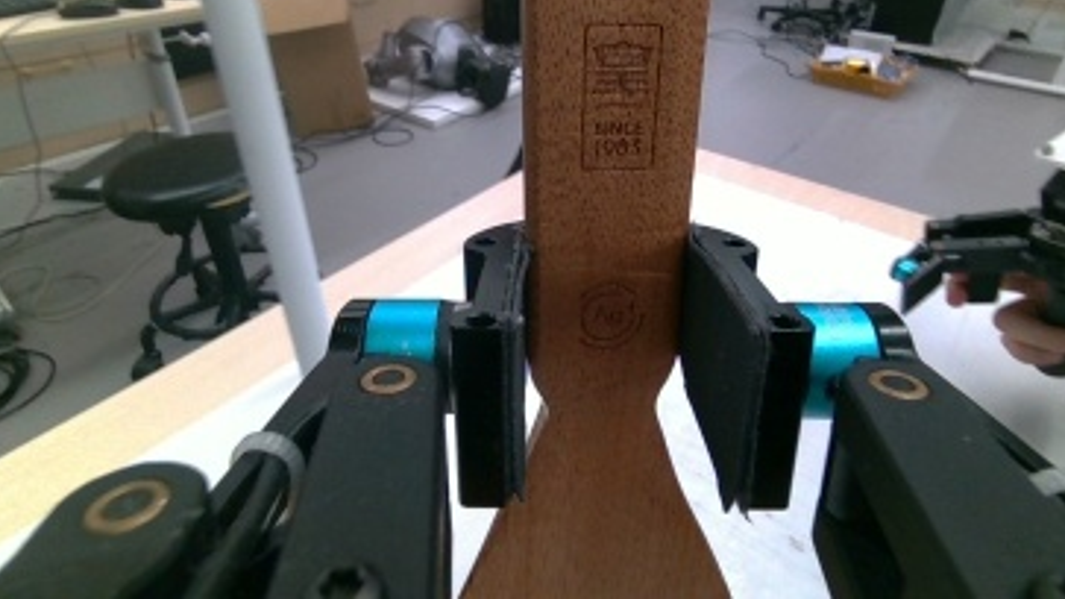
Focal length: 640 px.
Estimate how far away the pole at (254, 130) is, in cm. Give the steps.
Physical span ~ 1.8 cm
Edge pixels: (236, 135), (284, 123)
Apparent span = sqrt((284 - 236)**2 + (135 - 123)**2) = 49 px
Distance = focal length * physical span / apparent span = 640 * 1.8 / 49 = 23.5 cm
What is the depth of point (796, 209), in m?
0.66
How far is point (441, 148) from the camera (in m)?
2.24
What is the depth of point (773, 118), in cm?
253.1
